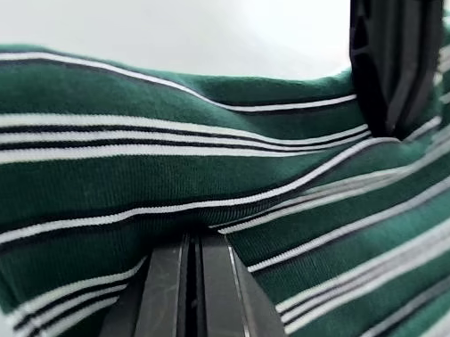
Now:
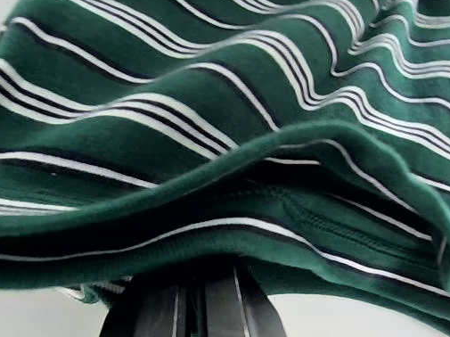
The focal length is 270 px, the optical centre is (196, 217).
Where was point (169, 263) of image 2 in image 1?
moved
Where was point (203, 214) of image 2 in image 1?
moved
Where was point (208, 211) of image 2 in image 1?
moved
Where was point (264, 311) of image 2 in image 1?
on the gripper
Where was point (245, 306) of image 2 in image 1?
on the gripper
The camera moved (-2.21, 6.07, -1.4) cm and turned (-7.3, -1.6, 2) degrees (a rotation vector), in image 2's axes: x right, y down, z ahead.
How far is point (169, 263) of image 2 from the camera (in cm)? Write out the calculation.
Match in image 1: it moved, so can't triangulate
Depth by eye ≈ 6.9 cm
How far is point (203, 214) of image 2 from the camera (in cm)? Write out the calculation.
Match in image 1: it moved, so can't triangulate
Depth by eye ≈ 7.3 cm
